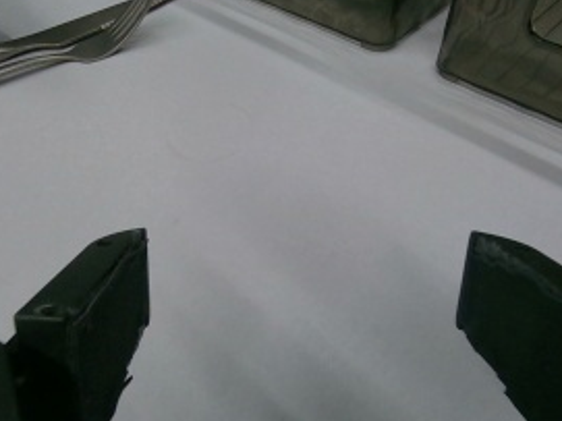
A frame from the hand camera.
The distance from the camera to point 162,121 is 8.1 in.
Of point 463,395 and point 484,291, the one nearer the lens is point 484,291.
In the real scene, point 527,256 and point 44,320 are separated by 3.2 in, point to point.
The 3D distance between point 162,121 and point 339,79 comes to 3.4 in.
Measured from the camera, point 123,312 is 3.1 in away.
